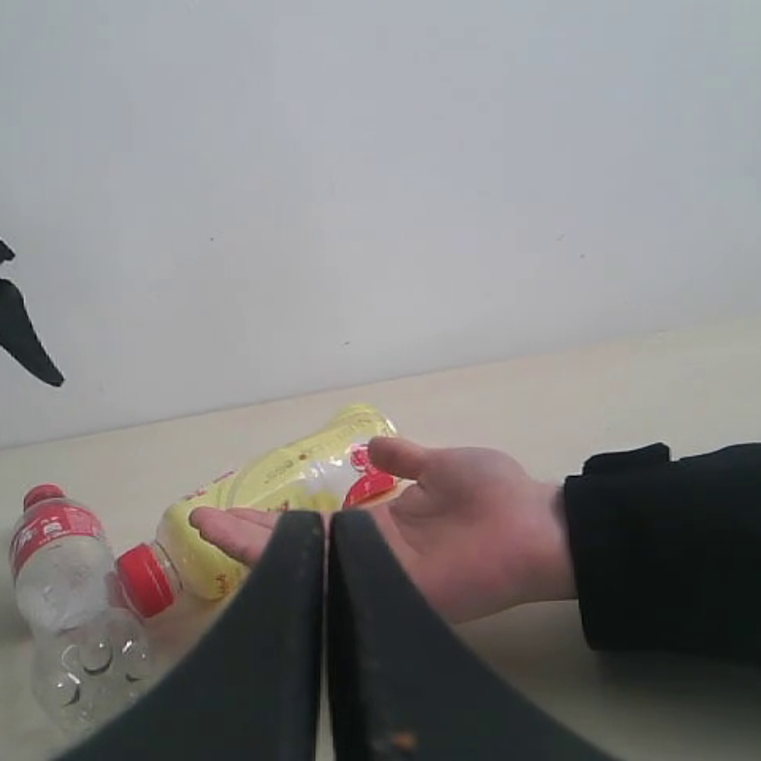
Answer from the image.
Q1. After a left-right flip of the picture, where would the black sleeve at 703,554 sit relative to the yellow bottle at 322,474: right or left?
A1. Left

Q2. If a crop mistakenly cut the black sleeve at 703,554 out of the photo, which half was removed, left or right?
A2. Right

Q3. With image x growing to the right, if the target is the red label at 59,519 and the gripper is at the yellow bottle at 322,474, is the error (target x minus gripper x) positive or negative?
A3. Negative

